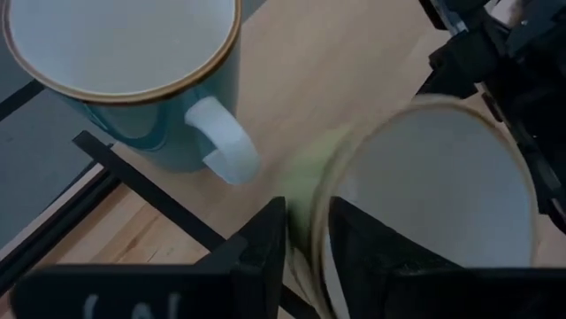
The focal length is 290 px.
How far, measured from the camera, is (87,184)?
0.32 m

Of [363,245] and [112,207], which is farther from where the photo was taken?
[112,207]

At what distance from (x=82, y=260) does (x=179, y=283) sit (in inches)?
14.12

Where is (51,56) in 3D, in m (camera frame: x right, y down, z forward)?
(-0.086, -0.039, 0.105)

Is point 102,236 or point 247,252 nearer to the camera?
point 247,252

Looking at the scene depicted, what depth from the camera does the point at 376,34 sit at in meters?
0.28

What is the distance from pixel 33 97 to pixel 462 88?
1501mm

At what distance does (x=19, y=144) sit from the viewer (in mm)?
1078

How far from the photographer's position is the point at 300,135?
0.23 m

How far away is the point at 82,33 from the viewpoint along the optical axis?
0.11 metres

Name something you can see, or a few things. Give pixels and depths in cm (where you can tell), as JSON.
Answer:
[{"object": "teal mug", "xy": [133, 98], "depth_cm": 10.5}, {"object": "pale green mug", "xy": [424, 187]}]

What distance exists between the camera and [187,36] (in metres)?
0.11

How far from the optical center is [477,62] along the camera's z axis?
146 mm

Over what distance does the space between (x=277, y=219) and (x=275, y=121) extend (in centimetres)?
15.9

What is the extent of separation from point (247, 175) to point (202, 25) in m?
0.07

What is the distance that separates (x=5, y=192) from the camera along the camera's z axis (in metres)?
1.02

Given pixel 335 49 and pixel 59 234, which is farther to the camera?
pixel 59 234

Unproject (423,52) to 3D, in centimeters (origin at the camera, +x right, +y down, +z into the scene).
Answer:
(13.5, -10.7, 27.9)
